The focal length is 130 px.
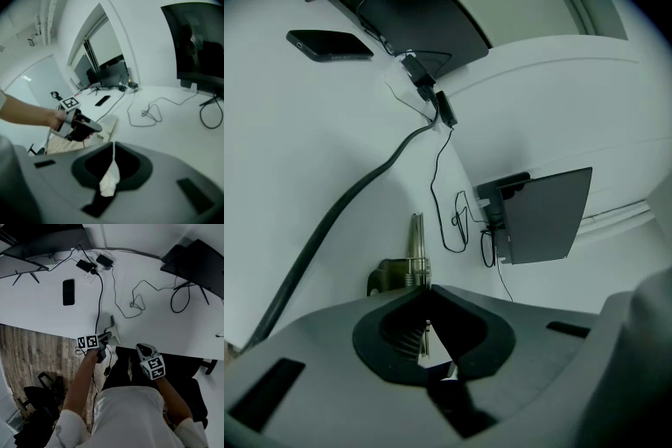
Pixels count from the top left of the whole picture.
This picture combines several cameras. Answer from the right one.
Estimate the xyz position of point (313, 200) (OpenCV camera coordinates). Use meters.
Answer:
(-0.093, -0.017, 0.064)

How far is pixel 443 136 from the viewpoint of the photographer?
0.39 metres

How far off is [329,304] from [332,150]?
4.82 inches

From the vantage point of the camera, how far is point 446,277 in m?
0.22

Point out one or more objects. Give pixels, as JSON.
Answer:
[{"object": "clip", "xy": [415, 255]}]

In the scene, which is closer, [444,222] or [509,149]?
[444,222]

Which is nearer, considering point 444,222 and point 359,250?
point 359,250

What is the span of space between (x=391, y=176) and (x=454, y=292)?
0.455ft

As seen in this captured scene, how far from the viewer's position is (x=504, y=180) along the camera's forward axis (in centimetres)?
53.5

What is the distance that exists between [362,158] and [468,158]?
0.56 m

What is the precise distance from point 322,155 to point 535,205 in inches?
24.07

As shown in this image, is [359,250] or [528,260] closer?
[359,250]

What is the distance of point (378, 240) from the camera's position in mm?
111

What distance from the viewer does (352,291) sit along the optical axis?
0.08 m

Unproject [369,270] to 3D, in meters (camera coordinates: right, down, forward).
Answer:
(-0.071, 0.044, 0.103)

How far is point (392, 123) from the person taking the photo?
16.0 centimetres

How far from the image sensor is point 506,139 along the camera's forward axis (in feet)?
1.63

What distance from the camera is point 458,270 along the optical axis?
0.27 meters
